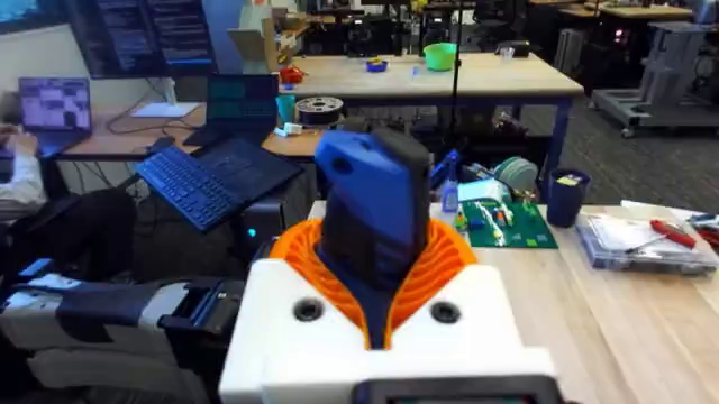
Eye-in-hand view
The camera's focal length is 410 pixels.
Query: Work out how far the point at (214, 291) is from the camera's viewpoint. (in centimetres) Round it. Tell me briefly.
Result: About 42 centimetres from the camera.
Query: The point at (224, 128) closer than 400 centimetres to the lens? Return a boolean.
Result: True
Query: Which of these is closer to the viewer: the point at (276, 58) or the point at (638, 297)? Tell me briefly.
Result: It's the point at (638, 297).
